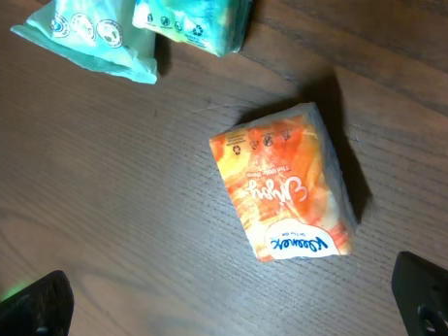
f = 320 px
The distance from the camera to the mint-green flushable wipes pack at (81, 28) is 16 cm.
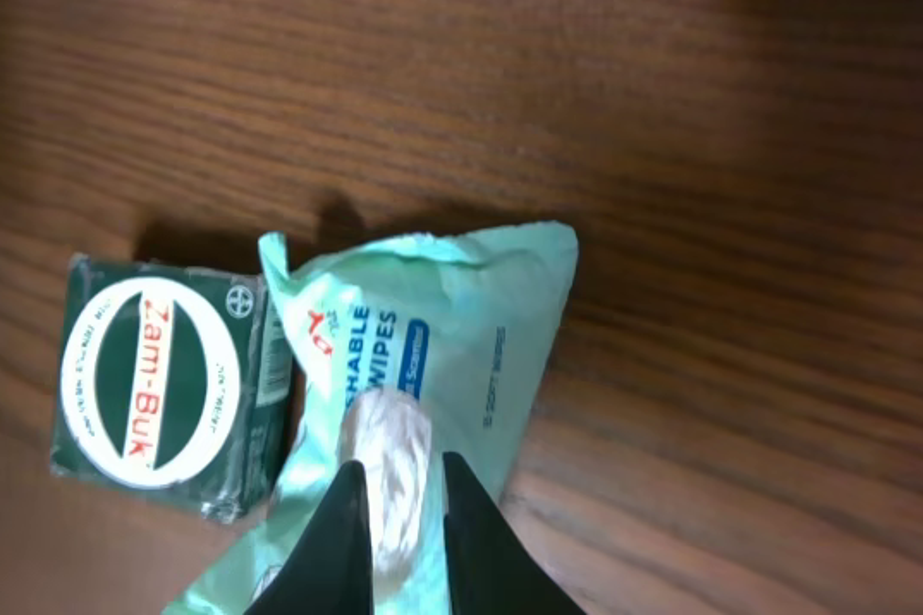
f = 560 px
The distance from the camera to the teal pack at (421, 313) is 12 cm.
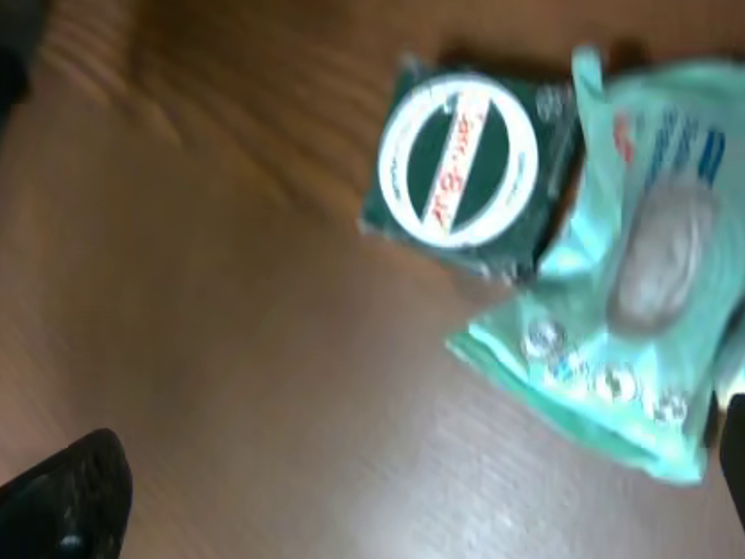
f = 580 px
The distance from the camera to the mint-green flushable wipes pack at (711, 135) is 15 cm.
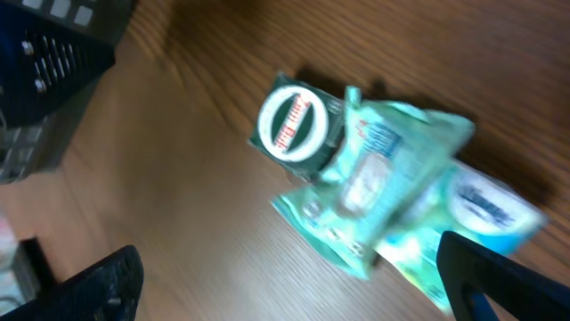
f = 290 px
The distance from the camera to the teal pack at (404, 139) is 17 cm.
